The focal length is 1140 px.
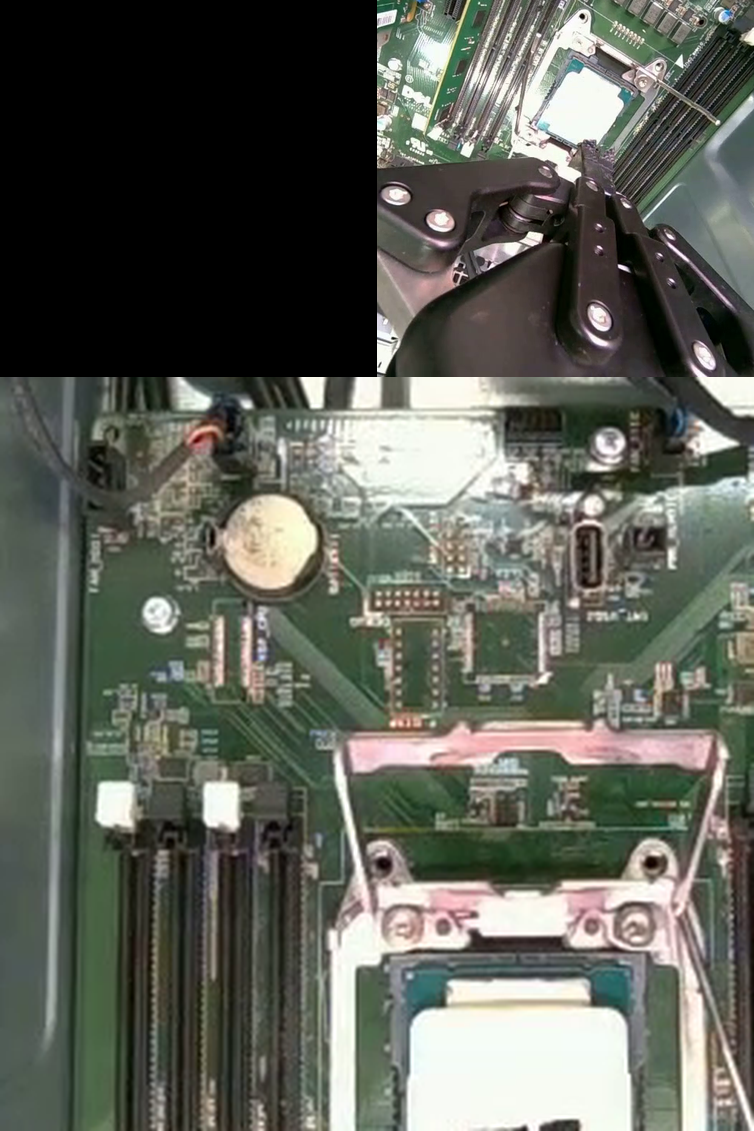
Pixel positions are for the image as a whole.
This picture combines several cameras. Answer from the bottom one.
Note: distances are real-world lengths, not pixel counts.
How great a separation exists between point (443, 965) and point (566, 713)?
0.057 metres

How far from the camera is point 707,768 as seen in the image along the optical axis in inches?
9.06

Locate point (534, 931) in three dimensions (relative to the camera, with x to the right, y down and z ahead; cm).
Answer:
(3.2, 3.5, 22.6)

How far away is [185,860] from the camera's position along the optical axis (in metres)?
0.234

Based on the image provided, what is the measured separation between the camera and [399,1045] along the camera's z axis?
229 millimetres

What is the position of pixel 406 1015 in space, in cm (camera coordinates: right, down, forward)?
(0.6, 5.2, 22.9)

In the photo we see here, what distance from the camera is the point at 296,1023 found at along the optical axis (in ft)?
0.762

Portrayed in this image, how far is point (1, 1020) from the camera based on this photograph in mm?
210

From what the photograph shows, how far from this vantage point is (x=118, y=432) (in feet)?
0.805

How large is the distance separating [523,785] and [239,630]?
0.067 m

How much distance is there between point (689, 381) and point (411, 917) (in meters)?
0.115

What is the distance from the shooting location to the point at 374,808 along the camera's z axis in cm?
23.6

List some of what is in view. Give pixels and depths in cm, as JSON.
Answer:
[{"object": "cpu cover", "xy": [443, 751], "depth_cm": 23.5}]

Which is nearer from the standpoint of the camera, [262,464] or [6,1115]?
[6,1115]

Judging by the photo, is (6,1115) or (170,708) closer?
(6,1115)

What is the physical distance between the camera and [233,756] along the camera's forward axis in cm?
23.9

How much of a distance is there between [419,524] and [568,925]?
0.089 m
